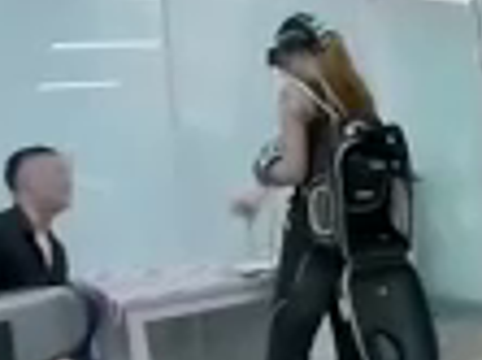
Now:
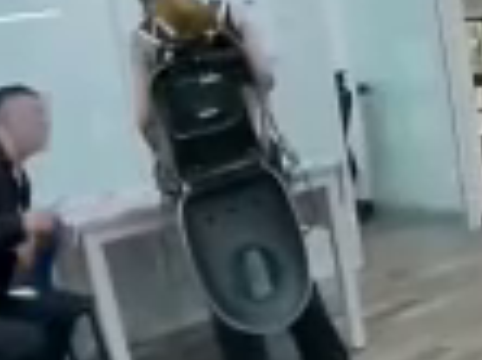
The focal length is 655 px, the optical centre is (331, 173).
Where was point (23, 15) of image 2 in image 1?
[85, 83]
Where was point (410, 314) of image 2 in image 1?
out of view
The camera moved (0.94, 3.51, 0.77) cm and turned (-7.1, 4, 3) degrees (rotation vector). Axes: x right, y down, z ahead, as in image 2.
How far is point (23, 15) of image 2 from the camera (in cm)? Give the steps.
Same point in image 1: (85, 83)
Lens distortion: too large to triangulate
Depth by eye: about 277.0 cm
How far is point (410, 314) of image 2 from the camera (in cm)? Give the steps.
Same point in image 1: out of view, so can't triangulate
Depth by eye: about 287.4 cm
